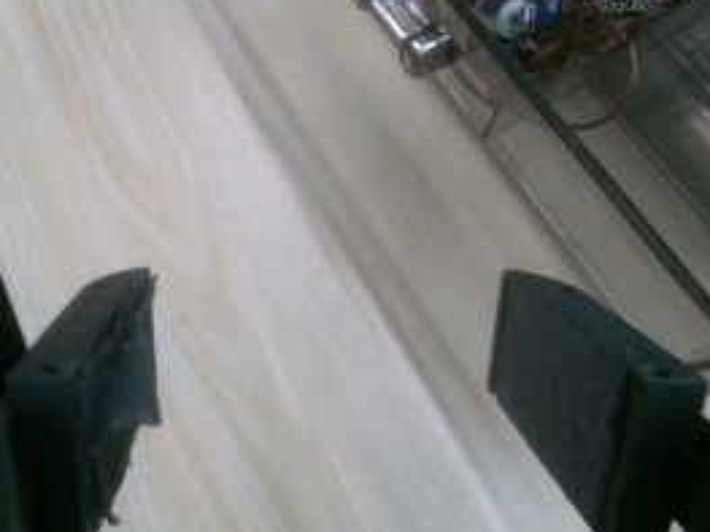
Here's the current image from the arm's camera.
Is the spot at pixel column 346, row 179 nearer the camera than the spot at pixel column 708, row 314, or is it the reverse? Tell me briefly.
That's the spot at pixel column 708, row 314.

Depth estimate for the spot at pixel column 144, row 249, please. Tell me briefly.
Close to 19.6 cm.

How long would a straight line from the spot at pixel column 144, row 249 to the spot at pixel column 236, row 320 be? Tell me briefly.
Around 4.1 cm, point to point.

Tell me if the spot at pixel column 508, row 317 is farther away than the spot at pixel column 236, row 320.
No.

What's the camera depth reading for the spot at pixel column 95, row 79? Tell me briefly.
It's about 21.6 cm away.

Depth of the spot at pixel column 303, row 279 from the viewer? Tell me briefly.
Close to 20.2 cm.

